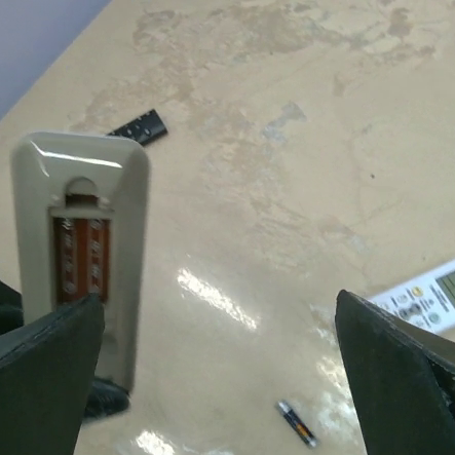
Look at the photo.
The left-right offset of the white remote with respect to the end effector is 194 millimetres right.
